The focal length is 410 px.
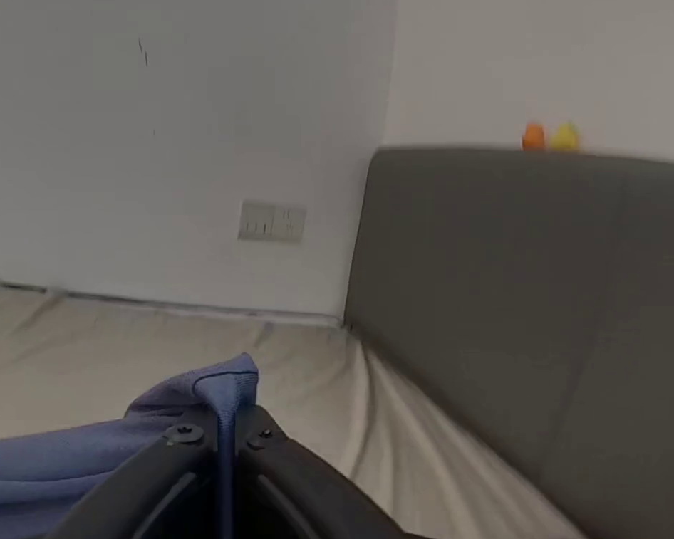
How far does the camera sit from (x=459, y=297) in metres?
0.732

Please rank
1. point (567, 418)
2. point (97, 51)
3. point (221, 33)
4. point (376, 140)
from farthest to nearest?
1. point (376, 140)
2. point (221, 33)
3. point (97, 51)
4. point (567, 418)

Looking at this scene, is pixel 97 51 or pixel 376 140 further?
pixel 376 140

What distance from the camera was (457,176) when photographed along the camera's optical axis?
75.2 cm

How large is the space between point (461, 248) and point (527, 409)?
0.306m

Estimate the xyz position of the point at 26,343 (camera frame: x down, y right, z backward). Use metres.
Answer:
(0.154, -0.566, -0.592)

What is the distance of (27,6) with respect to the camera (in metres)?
0.627

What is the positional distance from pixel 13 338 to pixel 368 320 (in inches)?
31.63

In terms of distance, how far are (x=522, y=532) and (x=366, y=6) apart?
120.9cm

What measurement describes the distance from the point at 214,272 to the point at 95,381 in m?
0.486

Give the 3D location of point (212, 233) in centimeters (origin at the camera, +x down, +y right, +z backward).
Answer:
(-9.1, -31.2, -98.2)

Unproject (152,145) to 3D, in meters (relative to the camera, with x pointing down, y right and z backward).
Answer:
(-0.299, -0.432, -0.863)

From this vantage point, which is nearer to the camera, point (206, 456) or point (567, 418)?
point (206, 456)

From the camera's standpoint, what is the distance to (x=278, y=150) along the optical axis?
0.995 meters

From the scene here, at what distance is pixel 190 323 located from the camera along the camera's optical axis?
0.898 meters

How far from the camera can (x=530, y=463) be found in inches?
20.94

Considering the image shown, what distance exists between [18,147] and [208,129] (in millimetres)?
481

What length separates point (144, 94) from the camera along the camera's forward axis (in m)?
0.822

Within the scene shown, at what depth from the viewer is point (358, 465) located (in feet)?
1.795

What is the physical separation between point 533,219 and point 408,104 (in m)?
0.554

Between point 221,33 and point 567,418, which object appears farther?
point 221,33

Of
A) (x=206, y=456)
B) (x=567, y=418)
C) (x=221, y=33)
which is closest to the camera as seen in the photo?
(x=206, y=456)

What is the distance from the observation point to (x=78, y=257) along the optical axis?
85.4 centimetres
